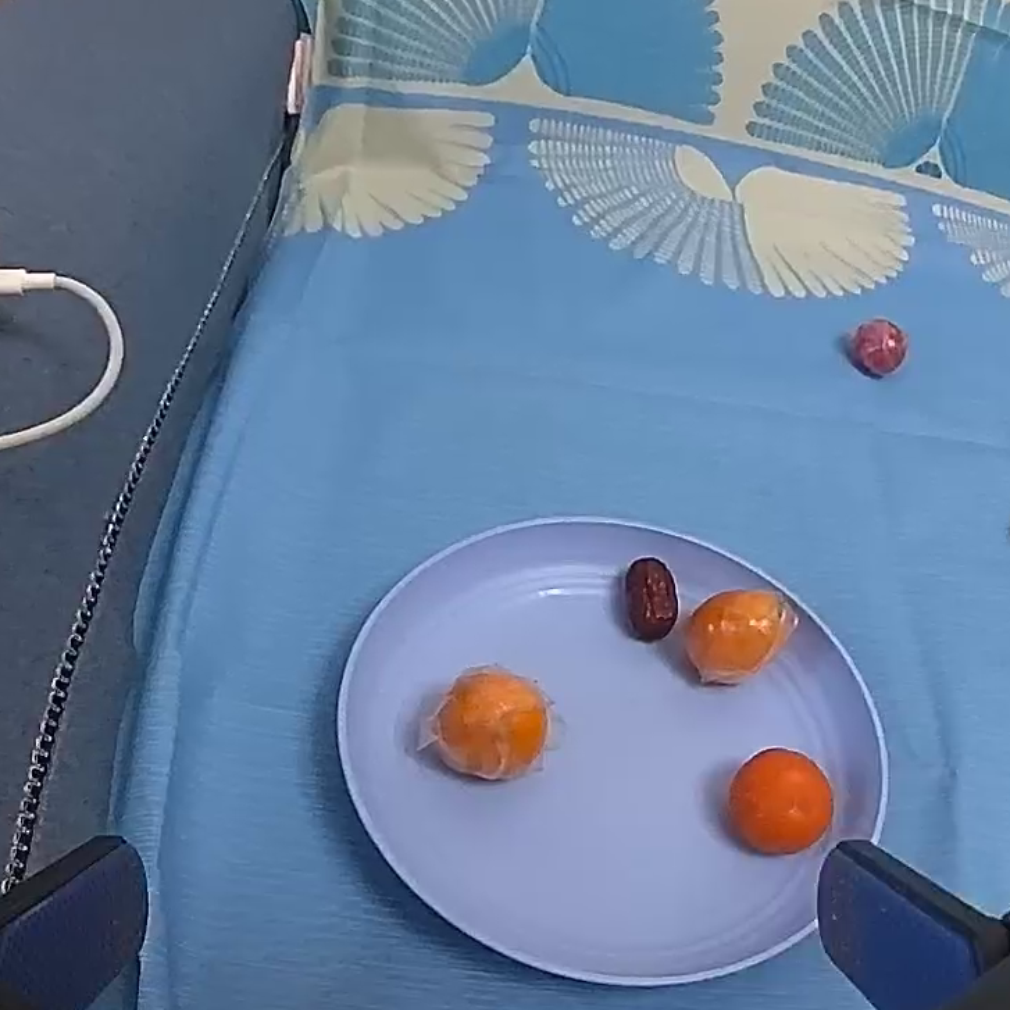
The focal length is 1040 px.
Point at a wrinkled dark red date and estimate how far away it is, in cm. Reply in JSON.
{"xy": [646, 588], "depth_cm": 40.3}
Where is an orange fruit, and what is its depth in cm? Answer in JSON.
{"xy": [778, 795], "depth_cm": 33.6}
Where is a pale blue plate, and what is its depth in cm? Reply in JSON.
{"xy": [600, 863], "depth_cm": 33.9}
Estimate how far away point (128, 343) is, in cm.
37.4
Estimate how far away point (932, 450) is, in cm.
50.7
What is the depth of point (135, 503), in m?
0.384
